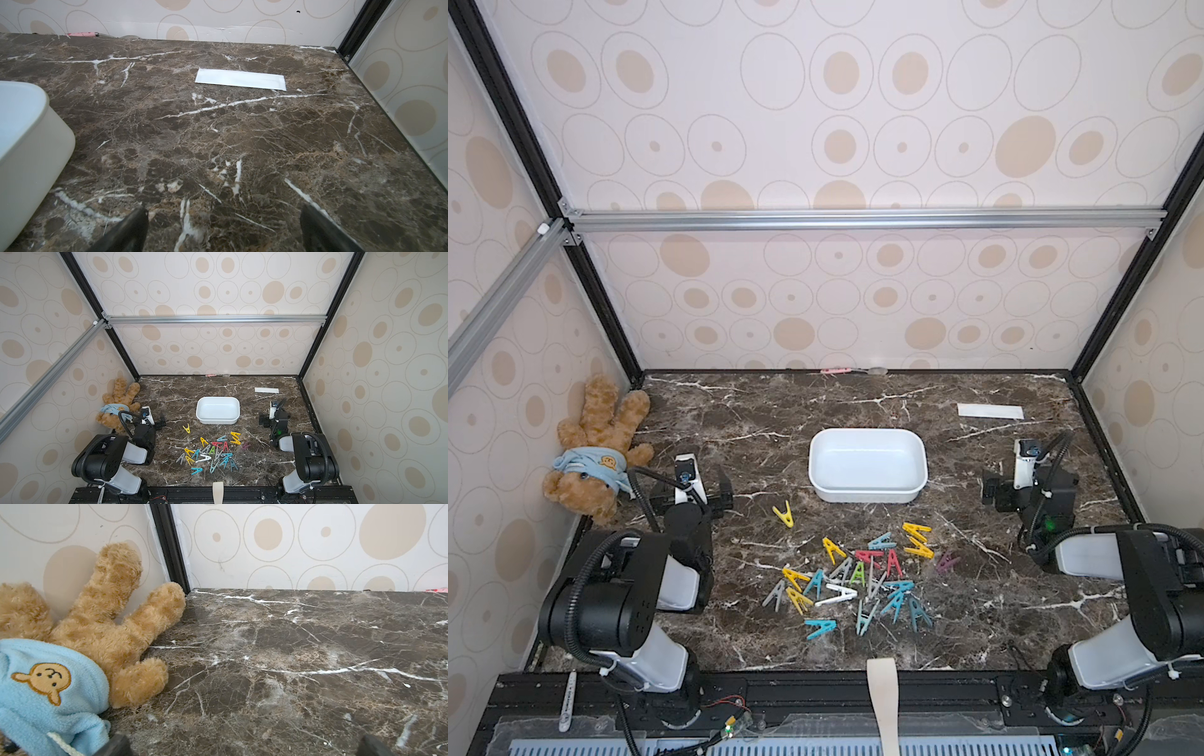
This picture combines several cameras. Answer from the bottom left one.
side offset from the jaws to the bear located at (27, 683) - 0.171 metres left.
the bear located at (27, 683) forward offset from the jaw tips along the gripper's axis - 0.076 metres.
